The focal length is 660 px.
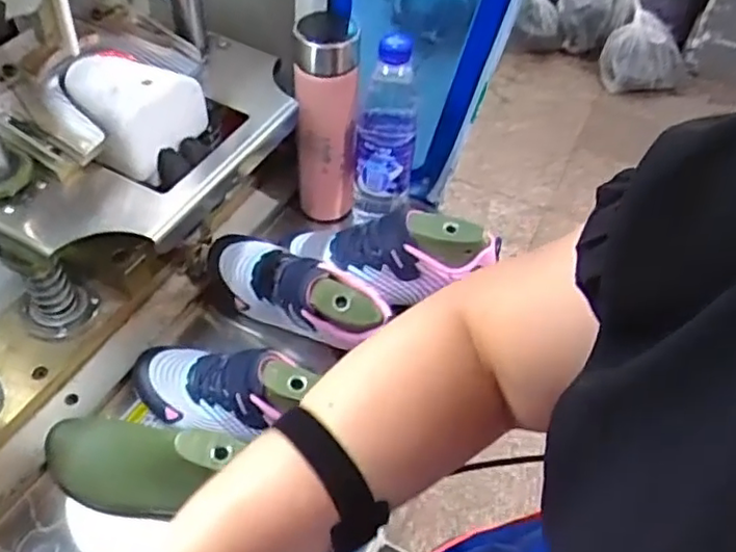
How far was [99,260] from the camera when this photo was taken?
0.667m

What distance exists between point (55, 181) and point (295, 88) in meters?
0.255

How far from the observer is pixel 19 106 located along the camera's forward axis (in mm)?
542

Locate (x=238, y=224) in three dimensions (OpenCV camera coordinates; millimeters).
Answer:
(-162, -64, 816)

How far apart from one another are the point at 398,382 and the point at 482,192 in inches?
72.06

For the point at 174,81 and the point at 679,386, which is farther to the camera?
the point at 174,81

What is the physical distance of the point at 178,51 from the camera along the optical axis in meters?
0.638

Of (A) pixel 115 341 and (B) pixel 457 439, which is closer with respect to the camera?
(B) pixel 457 439

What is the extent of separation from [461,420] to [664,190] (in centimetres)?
16.6

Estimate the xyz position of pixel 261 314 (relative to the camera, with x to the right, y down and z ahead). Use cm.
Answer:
(-11.1, 4.0, 67.7)

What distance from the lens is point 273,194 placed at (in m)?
0.817

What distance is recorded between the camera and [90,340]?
2.092ft

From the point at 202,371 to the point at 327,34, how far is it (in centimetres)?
37.1

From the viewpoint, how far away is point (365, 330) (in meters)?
0.620

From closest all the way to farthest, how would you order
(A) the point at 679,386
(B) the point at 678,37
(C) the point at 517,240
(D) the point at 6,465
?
(A) the point at 679,386 → (D) the point at 6,465 → (C) the point at 517,240 → (B) the point at 678,37

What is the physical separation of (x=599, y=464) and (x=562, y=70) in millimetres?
2456

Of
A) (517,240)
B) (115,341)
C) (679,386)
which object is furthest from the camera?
(517,240)

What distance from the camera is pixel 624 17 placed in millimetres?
2335

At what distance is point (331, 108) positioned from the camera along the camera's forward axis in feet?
2.193

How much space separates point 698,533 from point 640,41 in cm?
248.4

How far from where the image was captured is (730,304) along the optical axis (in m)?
0.220

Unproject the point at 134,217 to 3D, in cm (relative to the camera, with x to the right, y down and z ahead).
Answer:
(-18.5, -4.6, 51.4)

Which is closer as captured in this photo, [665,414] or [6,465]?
[665,414]
